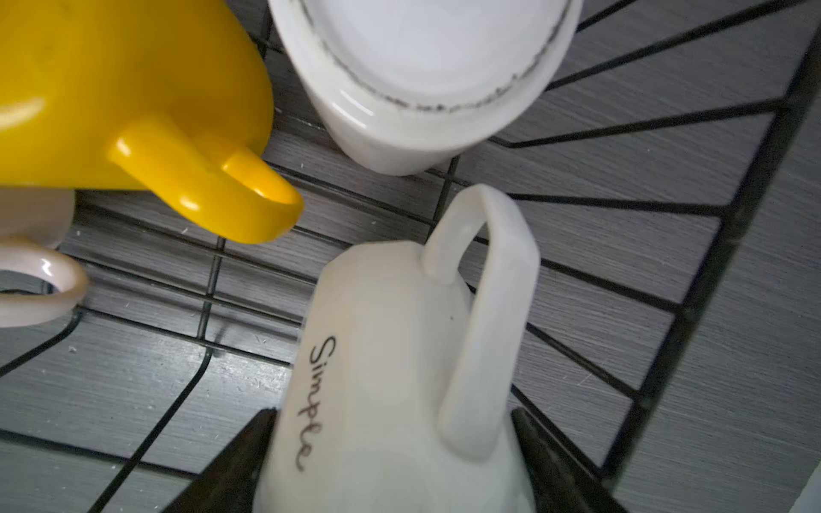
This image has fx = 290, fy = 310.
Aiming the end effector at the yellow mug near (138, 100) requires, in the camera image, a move up.
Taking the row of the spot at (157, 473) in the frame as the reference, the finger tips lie above it.
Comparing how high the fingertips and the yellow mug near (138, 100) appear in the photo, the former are lower.
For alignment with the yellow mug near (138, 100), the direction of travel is left.
